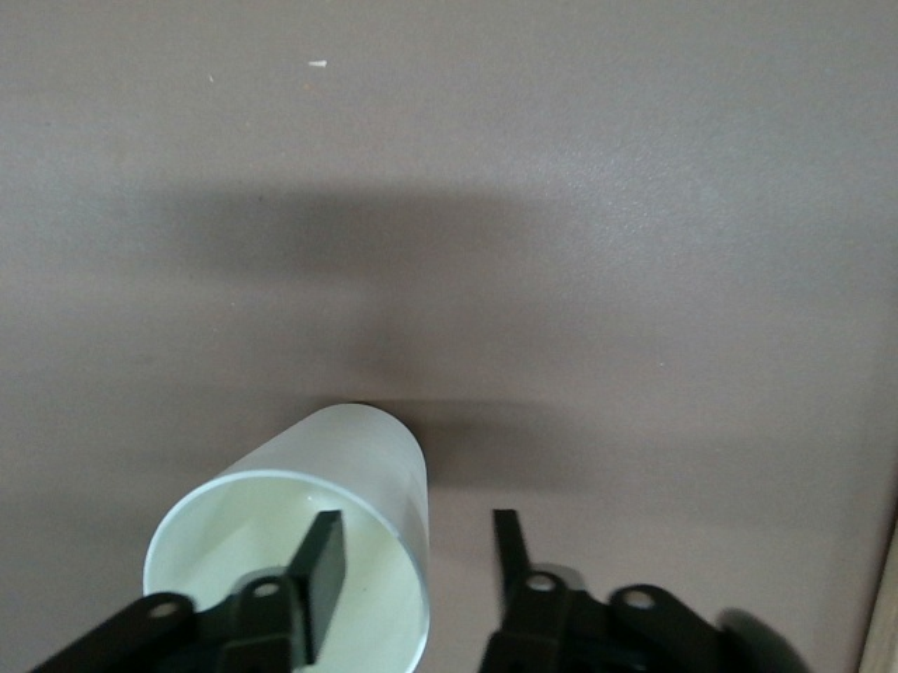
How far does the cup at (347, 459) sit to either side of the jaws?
I'd say 1.8 cm left.
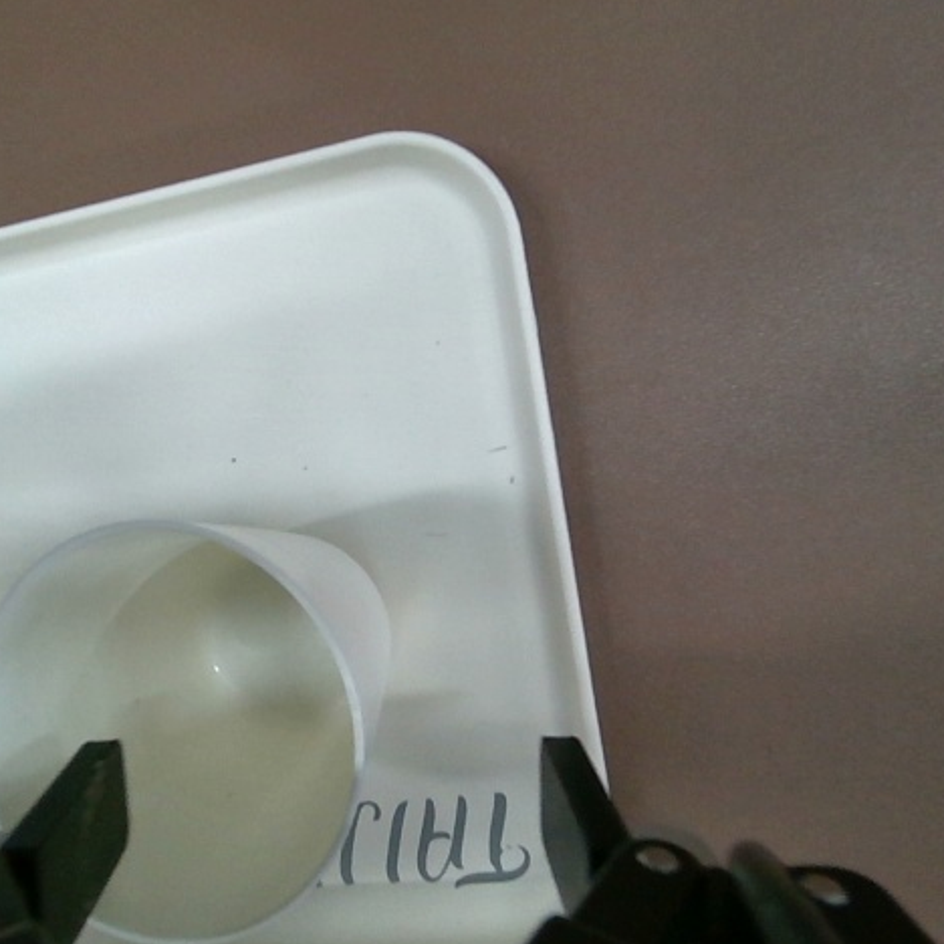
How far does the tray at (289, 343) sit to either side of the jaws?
I'd say 1.5 cm left.
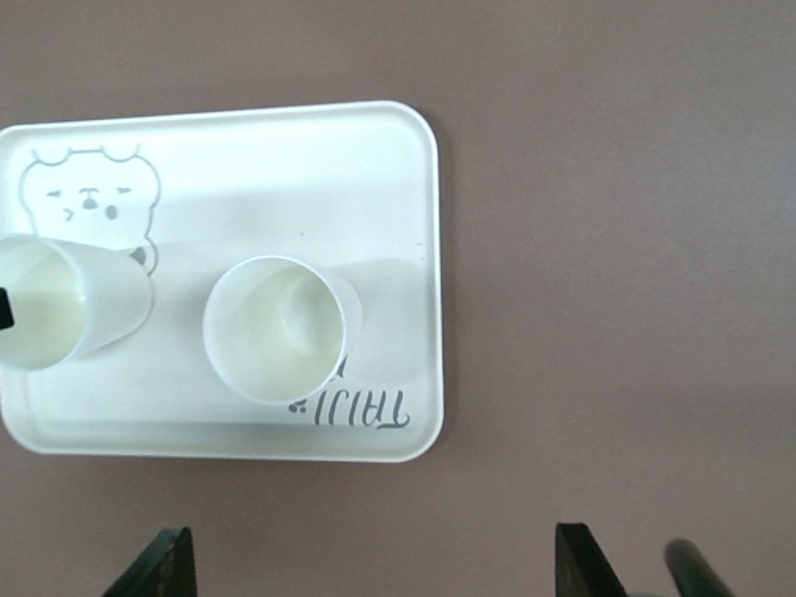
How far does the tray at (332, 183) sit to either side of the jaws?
I'd say 3.8 cm left.
